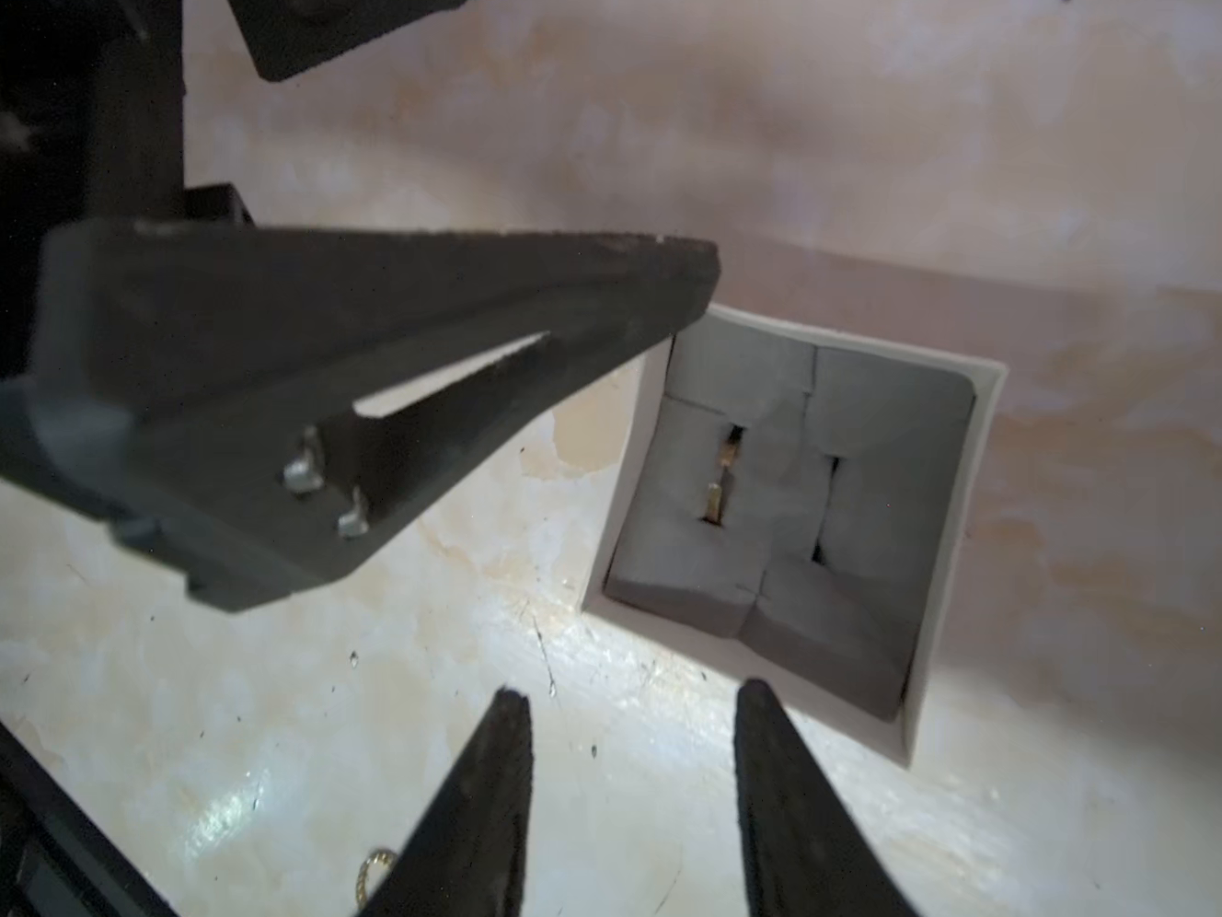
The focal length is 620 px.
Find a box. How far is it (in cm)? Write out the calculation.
Pixel: (713, 642)
Edges: (617, 482), (954, 564)
Size in pixels = sqrt((954 - 617)^2 + (564 - 482)^2) = 347 px
Real size ≈ 7.7 cm
Distance = focal length * real size / size in pixels = 620 * 7.7 / 347 = 13.8 cm
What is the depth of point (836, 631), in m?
0.132
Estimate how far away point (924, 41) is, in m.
0.153
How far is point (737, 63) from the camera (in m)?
0.171
